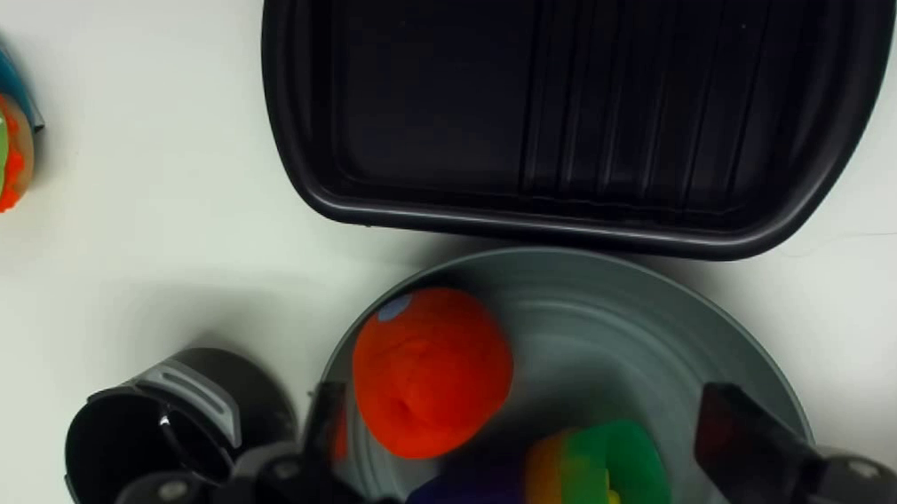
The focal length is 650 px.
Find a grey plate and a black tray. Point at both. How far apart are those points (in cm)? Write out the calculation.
Grey plate: at (612, 345), depth ≈ 32.9 cm
Black tray: at (578, 116), depth ≈ 30.1 cm
Difference in the image plane ≈ 11.0 cm
Depth difference = 32.9 - 30.1 = 2.8 cm
Distance = √(difference in the image plane² + depth difference²) = √(11.0² + 2.8²) = 11.4 cm
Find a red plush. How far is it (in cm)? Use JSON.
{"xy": [433, 372], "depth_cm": 28.5}
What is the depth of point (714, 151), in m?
0.288
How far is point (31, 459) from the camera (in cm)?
50.9
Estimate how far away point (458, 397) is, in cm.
28.7
